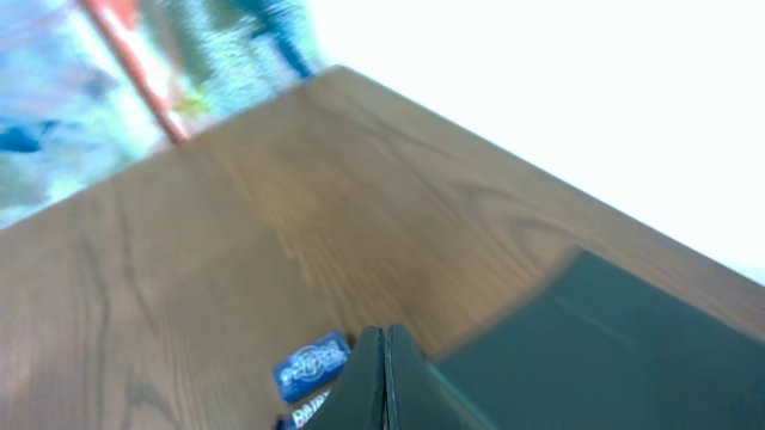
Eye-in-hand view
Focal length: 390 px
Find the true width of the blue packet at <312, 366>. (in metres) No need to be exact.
0.04 metres
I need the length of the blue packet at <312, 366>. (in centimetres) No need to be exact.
8 centimetres
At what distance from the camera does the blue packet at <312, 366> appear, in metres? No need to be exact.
0.38 metres
